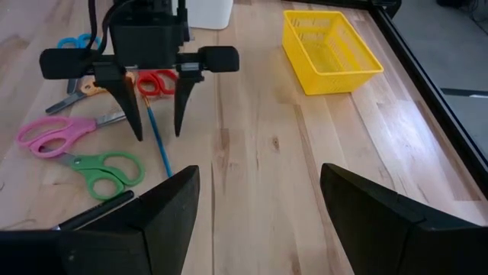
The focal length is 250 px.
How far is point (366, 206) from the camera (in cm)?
8.0
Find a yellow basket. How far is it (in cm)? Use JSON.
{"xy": [332, 59], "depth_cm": 43.9}
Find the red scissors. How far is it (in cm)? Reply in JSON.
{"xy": [149, 77], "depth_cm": 35.0}
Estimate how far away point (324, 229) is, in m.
0.273
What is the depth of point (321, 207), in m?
0.287
